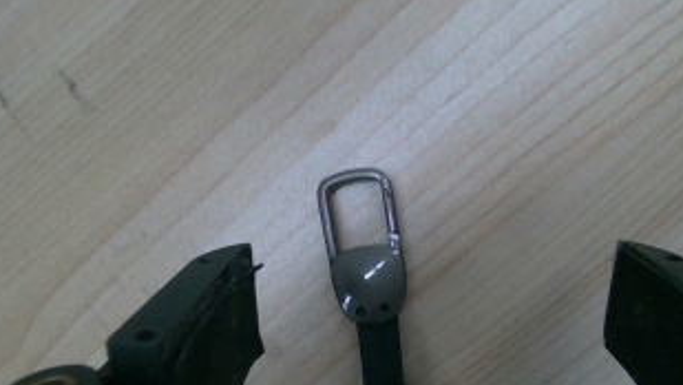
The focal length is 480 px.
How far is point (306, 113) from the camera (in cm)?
14.0
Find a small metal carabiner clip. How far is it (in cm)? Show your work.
Position in the image: (368, 268)
Endpoints: (351, 172), (376, 323)
Apparent size = √((376 - 351)² + (323 - 172)²) = 153 px
Real size ≈ 4.4 cm
Depth = focal length × real size / apparent size = 480 × 4.4 / 153 = 13.8 cm
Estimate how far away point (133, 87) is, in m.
0.144
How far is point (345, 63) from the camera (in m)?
0.138
